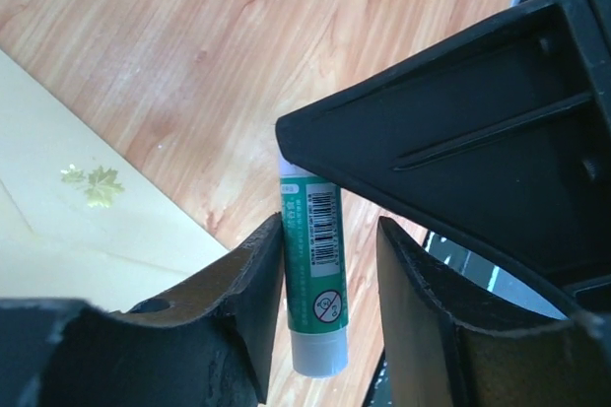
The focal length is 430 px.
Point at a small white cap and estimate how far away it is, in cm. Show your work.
Pixel: (319, 350)
Opposite edges: (293, 355), (347, 351)
Size in pixels = sqrt((347 - 293)^2 + (355 - 351)^2) = 54 px
True size ≈ 1.7 cm
Depth = focal length * true size / size in pixels = 430 * 1.7 / 54 = 13.5 cm
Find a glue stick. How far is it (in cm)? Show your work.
Pixel: (310, 195)
Opposite edges: (309, 173), (321, 376)
Size in pixels = sqrt((321 - 309)^2 + (376 - 173)^2) = 203 px
True size ≈ 6.2 cm
Depth = focal length * true size / size in pixels = 430 * 6.2 / 203 = 13.1 cm
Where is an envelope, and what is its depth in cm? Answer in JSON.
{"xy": [40, 222], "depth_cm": 22.8}
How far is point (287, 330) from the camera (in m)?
0.330
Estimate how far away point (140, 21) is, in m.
0.252
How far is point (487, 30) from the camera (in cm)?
9.6
